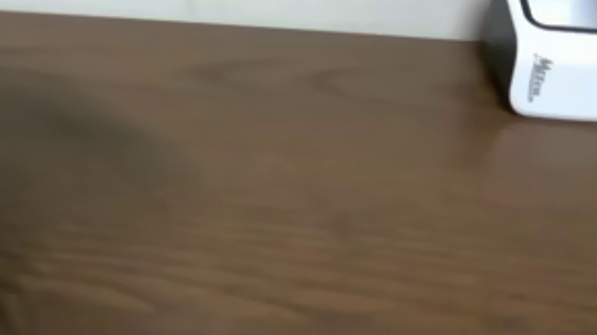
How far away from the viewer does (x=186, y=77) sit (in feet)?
1.674

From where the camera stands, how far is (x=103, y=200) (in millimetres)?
377

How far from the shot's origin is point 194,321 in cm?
31.2

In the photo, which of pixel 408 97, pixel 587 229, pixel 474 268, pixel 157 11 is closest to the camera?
pixel 474 268

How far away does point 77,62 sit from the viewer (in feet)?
1.677

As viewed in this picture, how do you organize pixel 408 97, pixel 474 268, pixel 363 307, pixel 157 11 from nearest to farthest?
1. pixel 363 307
2. pixel 474 268
3. pixel 408 97
4. pixel 157 11

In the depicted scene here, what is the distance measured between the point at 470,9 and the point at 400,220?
28.8 cm

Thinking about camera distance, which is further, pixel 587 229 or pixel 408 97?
pixel 408 97

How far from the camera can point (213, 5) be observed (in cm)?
58.7

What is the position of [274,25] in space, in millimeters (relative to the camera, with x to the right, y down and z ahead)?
(-22, -129, 602)

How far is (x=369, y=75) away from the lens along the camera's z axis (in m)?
0.541

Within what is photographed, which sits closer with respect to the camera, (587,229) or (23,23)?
(587,229)

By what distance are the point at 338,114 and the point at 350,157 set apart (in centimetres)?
5.5

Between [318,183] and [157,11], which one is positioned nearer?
[318,183]

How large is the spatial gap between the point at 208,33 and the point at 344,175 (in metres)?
0.224

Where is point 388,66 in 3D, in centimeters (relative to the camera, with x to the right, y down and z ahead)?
(7.3, -8.4, 55.9)

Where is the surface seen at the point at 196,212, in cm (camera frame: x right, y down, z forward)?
(-5.8, 2.5, 37.8)

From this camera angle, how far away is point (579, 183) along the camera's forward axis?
0.446m

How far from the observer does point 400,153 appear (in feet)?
1.486

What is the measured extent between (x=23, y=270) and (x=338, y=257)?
16.1 centimetres

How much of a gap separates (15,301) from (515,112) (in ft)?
1.215

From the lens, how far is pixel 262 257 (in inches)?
13.93

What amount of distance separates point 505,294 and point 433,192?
0.283ft
